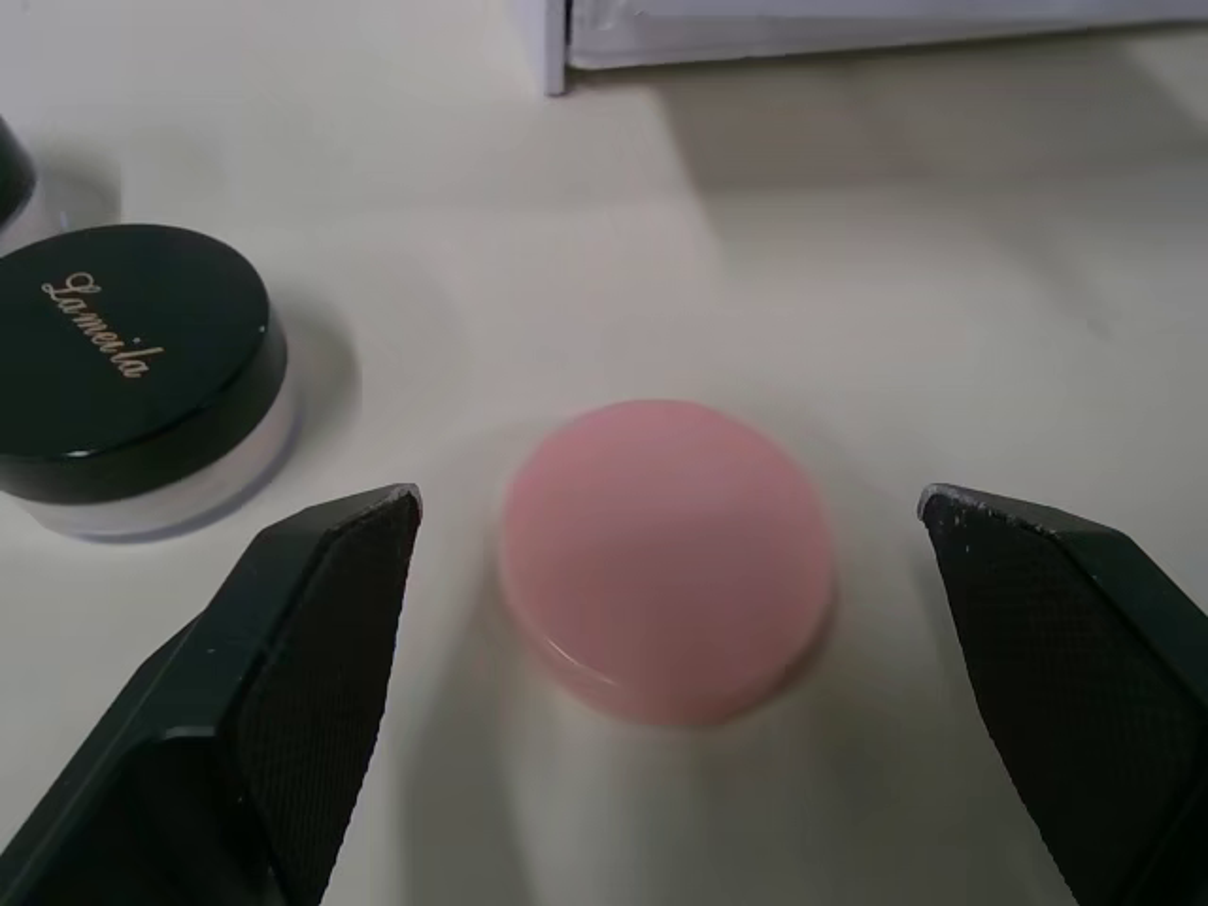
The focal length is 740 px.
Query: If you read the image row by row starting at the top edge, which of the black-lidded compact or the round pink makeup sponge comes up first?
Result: The black-lidded compact
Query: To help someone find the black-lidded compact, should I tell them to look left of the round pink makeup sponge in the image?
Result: Yes
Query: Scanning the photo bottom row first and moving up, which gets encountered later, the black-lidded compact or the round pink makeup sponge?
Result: The black-lidded compact
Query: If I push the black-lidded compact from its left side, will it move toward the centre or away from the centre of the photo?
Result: Toward the centre
